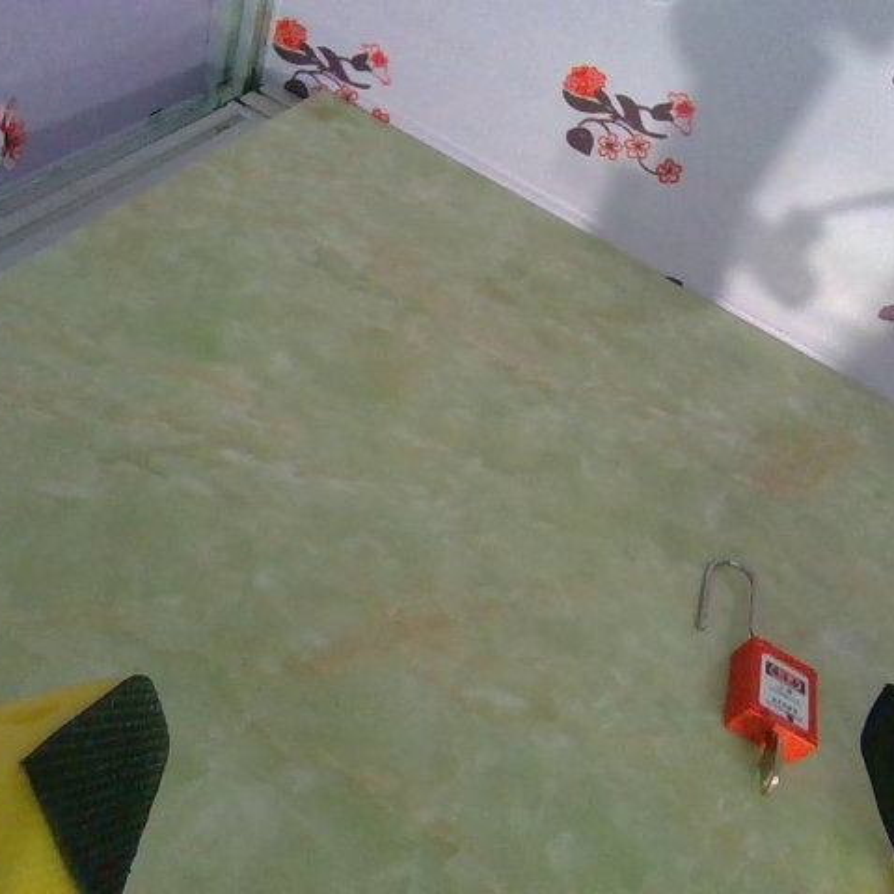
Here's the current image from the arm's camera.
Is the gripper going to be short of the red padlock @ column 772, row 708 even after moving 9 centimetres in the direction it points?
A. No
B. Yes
B. Yes
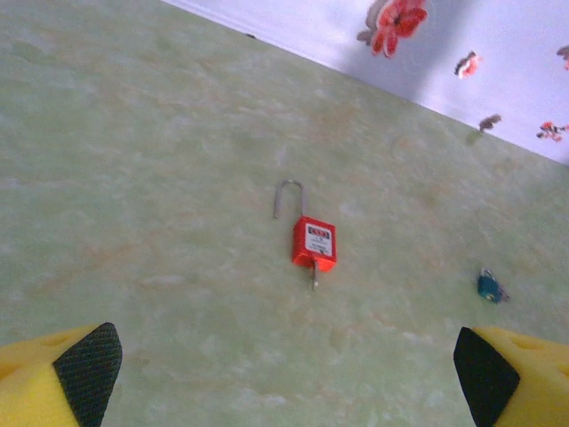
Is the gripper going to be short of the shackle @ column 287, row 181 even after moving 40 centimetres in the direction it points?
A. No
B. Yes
A. No
